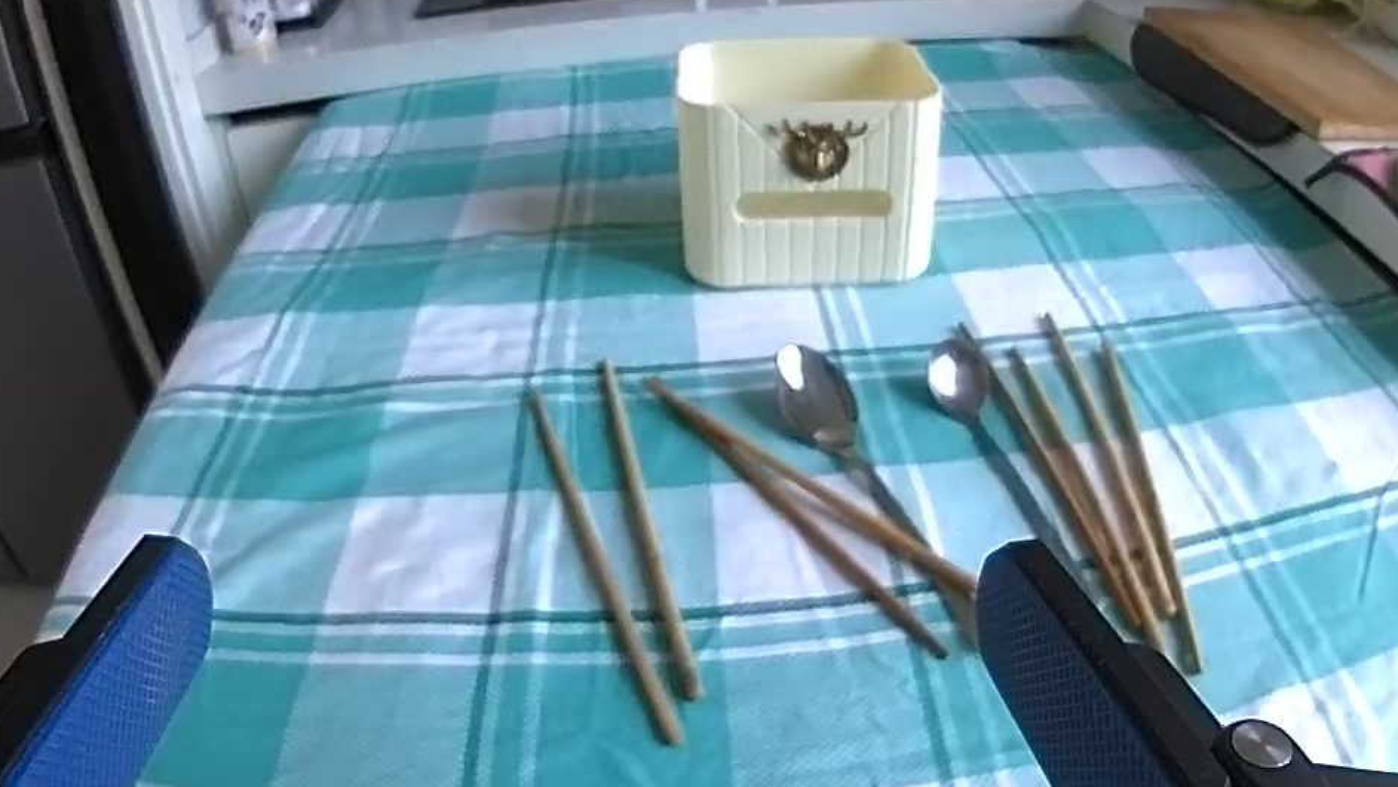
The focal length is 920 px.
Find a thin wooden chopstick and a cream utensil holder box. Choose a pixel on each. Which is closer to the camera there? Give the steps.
Thin wooden chopstick: at (566, 484), depth ≈ 44.4 cm
Cream utensil holder box: at (805, 143), depth ≈ 52.2 cm
Comparison: 44.4 < 52.2
Closer to the camera: thin wooden chopstick
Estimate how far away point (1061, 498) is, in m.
0.393
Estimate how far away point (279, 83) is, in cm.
97.2
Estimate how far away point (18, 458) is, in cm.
116.7
